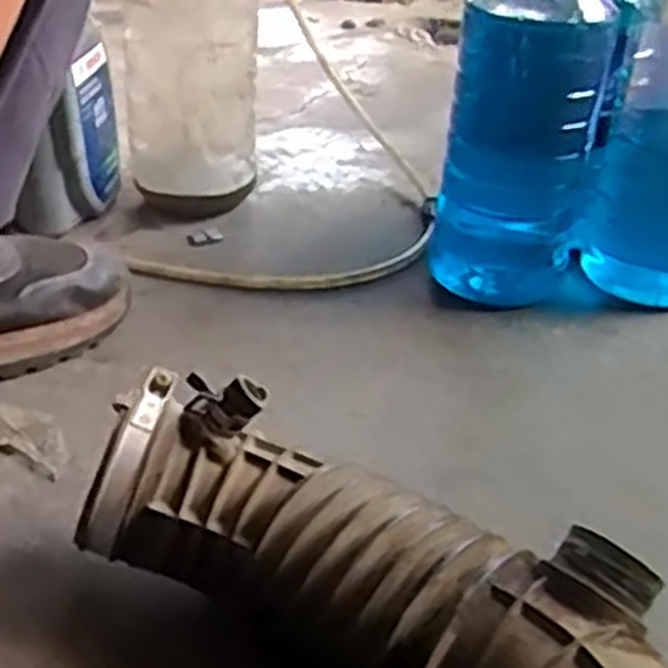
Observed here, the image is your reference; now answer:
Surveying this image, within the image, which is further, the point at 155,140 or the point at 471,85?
the point at 155,140

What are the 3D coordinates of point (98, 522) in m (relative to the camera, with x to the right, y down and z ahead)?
(-0.101, 0.081, 0.413)

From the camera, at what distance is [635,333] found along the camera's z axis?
2.173 ft

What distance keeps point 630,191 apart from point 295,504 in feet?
1.334

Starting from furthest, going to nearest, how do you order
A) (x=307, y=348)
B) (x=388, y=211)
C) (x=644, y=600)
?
1. (x=388, y=211)
2. (x=307, y=348)
3. (x=644, y=600)

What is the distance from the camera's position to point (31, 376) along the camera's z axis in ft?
1.967

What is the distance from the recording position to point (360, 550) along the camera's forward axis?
38.0cm

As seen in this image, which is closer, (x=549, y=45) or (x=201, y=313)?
(x=549, y=45)

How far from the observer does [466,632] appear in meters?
0.341

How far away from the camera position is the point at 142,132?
2.514 ft

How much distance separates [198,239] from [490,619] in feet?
1.564

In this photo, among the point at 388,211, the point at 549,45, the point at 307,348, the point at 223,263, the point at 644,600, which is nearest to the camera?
the point at 644,600

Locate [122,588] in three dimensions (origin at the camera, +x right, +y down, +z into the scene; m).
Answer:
(-0.097, 0.116, 0.443)

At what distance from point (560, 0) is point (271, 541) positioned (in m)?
0.426

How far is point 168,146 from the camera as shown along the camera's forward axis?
75.6 cm

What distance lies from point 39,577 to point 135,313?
23.9cm

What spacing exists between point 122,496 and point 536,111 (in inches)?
15.05

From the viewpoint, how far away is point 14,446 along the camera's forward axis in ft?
1.771

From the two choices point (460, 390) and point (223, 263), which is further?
point (223, 263)

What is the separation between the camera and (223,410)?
0.411 meters

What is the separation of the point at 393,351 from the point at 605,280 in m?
0.190

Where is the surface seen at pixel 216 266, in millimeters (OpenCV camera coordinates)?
(-89, -51, 720)

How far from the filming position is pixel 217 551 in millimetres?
404
